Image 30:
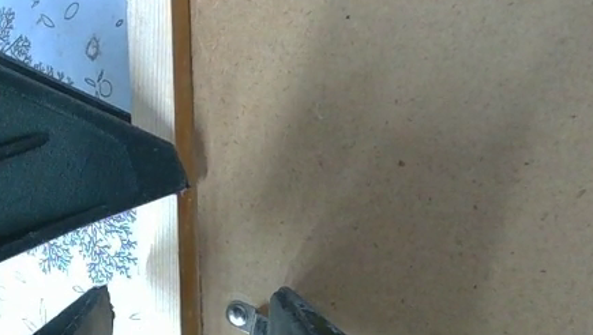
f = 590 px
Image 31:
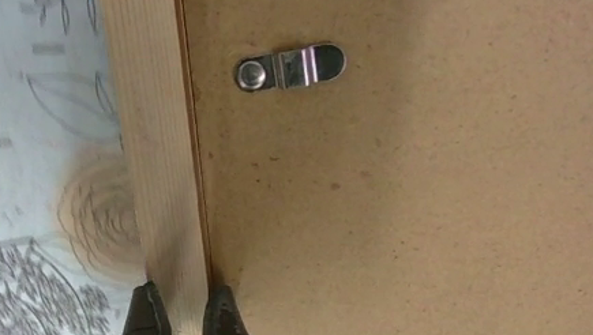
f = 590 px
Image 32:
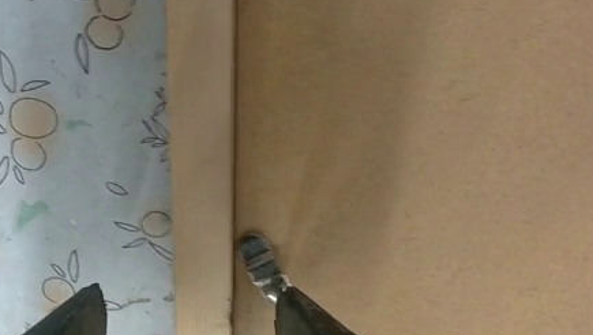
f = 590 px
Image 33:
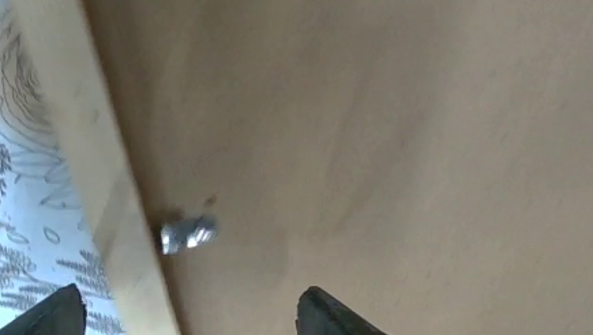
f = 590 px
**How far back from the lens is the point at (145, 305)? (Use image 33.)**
About 0.163 meters.

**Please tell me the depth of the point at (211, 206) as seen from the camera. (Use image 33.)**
About 0.162 meters.

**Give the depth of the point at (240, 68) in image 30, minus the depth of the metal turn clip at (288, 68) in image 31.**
0.029 meters.

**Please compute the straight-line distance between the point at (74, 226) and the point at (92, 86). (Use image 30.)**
About 0.066 meters.

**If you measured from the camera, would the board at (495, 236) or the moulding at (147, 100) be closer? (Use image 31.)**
The moulding.

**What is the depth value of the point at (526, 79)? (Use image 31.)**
About 0.139 meters.

